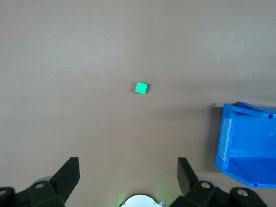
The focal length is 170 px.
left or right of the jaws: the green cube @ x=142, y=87 right
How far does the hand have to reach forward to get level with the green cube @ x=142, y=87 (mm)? 418 mm
